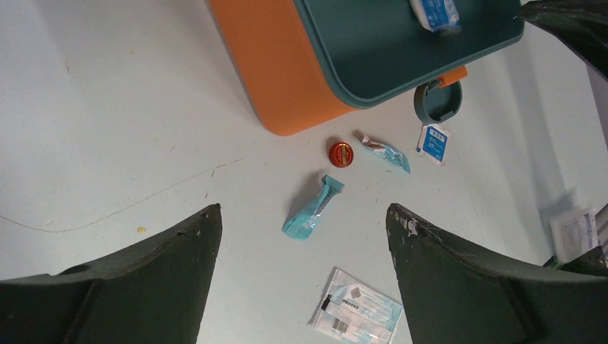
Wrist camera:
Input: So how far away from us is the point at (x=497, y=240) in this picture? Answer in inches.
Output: roughly 17.0 inches
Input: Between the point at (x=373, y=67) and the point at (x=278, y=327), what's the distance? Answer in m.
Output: roughly 0.233 meters
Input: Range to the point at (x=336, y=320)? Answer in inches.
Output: roughly 11.9 inches
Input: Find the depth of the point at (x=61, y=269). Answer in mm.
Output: roughly 211 millimeters
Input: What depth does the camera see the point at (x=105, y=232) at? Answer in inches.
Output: roughly 8.8 inches
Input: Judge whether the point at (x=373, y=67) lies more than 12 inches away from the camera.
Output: nope
